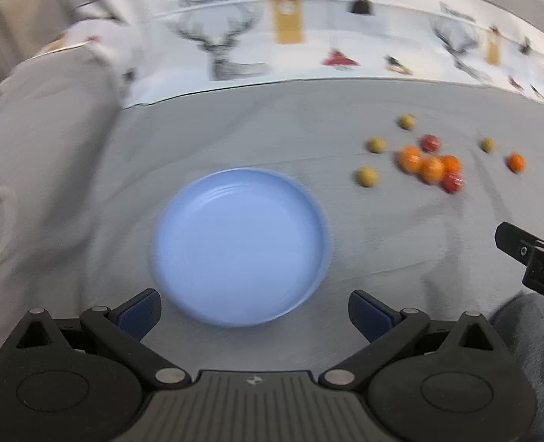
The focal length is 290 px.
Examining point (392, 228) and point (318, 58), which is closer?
point (392, 228)

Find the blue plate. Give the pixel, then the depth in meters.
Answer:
(242,247), 0.336 meters

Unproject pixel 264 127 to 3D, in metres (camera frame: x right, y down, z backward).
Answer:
(-0.012, -0.150, -0.447)

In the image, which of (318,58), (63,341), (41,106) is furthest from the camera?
(318,58)

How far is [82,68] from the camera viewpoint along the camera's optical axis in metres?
0.336

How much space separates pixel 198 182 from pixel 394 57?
1.818 feet

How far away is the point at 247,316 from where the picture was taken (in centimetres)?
29.0

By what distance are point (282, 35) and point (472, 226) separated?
525 mm

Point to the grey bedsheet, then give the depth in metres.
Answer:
(401, 235), 0.341 metres

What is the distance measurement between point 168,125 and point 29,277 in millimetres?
340

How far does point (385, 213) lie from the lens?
14.15 inches

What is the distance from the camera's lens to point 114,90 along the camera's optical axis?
1.401ft

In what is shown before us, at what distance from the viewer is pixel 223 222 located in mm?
352

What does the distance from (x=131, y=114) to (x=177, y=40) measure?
0.649ft

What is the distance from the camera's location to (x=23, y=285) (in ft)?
0.642

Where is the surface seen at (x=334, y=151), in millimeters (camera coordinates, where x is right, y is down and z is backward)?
(94, -104, -419)

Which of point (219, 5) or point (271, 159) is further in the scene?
point (219, 5)

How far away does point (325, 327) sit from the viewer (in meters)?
0.288

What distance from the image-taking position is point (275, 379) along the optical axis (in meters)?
0.059
